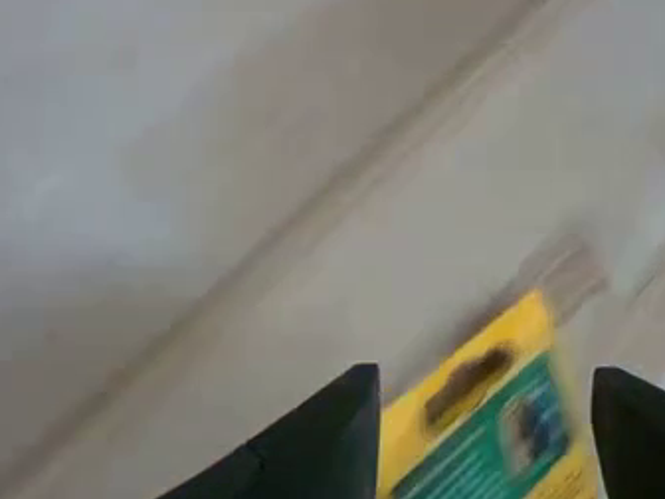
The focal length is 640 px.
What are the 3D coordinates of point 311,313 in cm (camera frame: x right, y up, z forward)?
(-0.4, -1.4, 14.3)

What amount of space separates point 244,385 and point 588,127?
0.128 meters

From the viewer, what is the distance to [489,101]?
0.166m

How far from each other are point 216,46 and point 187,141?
1.9 centimetres

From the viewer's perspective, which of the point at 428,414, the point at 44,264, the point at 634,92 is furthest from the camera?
the point at 634,92

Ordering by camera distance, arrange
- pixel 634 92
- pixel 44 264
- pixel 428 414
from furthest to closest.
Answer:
pixel 634 92 → pixel 428 414 → pixel 44 264

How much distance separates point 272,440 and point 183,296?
5.6 cm

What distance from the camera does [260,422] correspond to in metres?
0.138

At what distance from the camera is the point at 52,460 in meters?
0.117

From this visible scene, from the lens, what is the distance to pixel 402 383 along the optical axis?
15.7 centimetres

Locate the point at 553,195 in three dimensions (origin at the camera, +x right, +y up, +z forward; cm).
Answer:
(6.5, 1.6, 18.2)

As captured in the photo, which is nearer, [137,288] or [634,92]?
[137,288]

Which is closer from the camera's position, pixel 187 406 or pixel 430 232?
pixel 187 406

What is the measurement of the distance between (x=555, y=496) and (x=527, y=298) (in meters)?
0.062

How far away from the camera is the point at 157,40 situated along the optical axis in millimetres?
122

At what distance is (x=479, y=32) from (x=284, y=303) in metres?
0.086

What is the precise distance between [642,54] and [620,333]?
9.4 centimetres

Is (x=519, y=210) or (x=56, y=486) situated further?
(x=519, y=210)

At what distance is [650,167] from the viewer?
0.685 feet

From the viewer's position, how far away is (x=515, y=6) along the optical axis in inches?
6.64

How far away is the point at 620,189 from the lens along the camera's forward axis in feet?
0.657

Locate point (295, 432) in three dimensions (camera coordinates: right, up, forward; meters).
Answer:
(-0.004, -0.023, 0.080)

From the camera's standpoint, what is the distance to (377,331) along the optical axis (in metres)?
0.152
